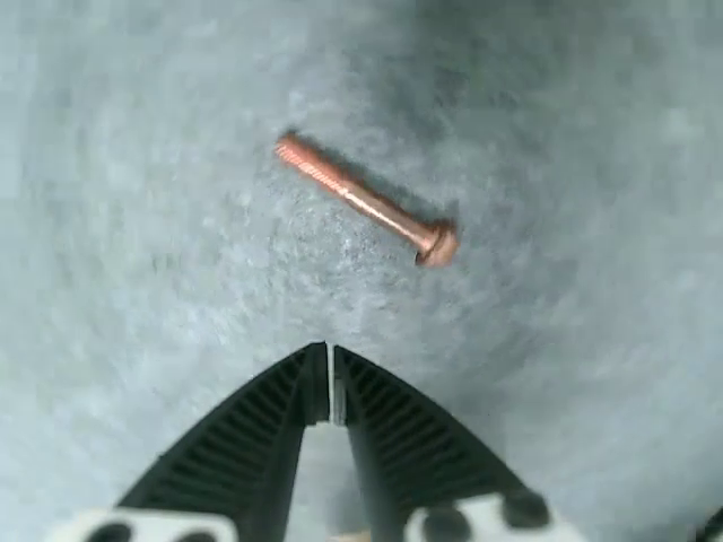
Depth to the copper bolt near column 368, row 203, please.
About 0.191 metres

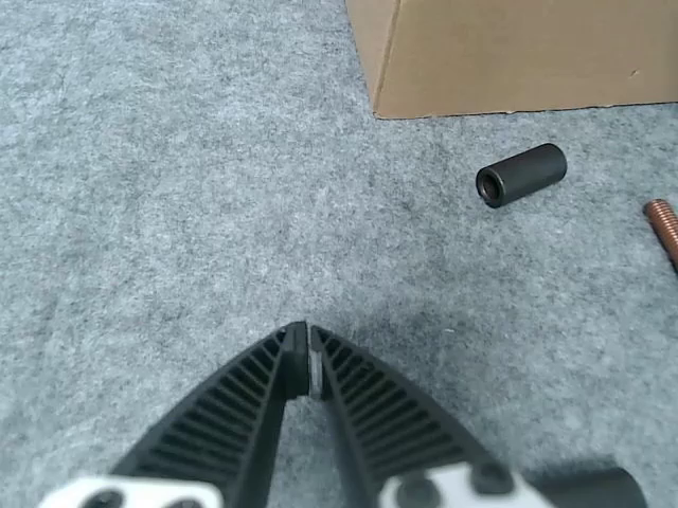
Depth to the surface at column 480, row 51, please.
About 0.194 metres

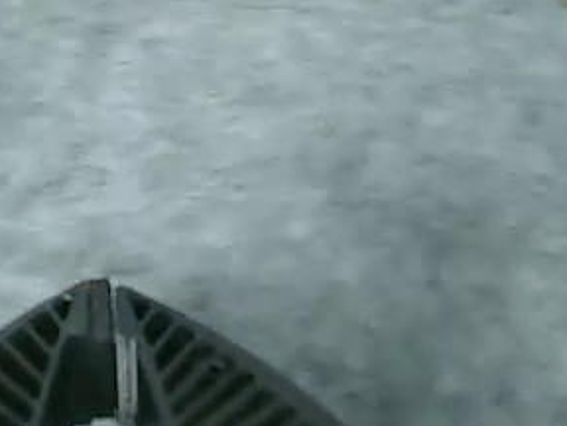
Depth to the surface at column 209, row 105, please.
About 0.191 metres

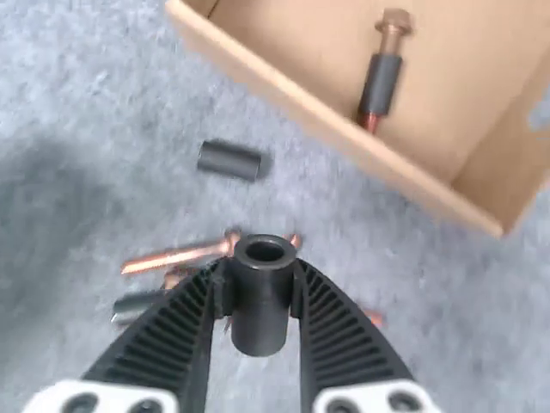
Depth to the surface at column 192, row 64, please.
About 0.226 metres

